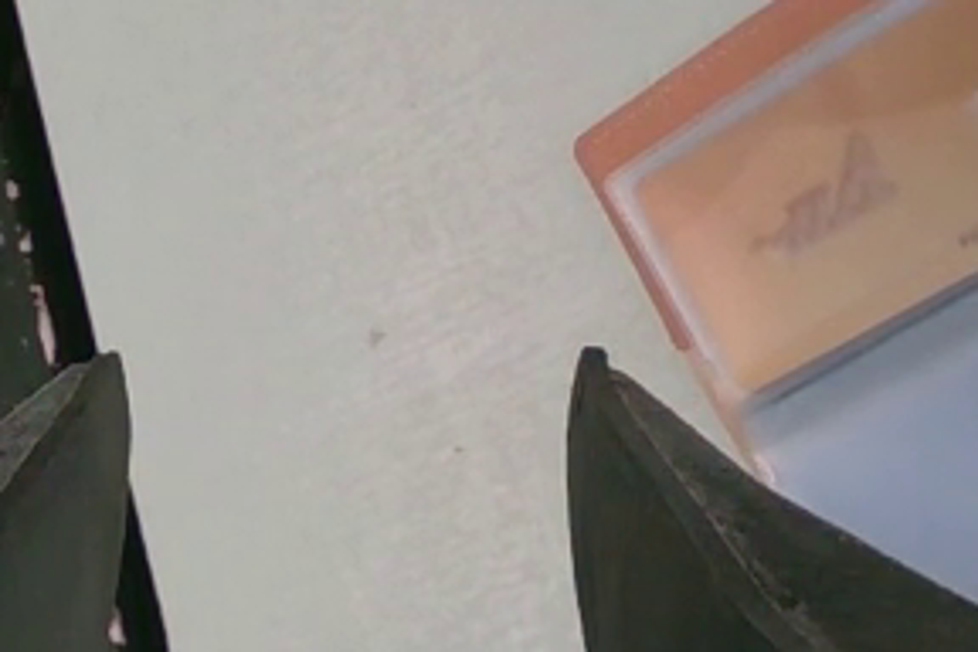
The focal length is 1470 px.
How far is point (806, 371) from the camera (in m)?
0.310
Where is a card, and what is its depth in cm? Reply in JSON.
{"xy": [891, 171], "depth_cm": 30.7}
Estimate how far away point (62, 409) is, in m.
0.129
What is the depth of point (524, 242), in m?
0.359
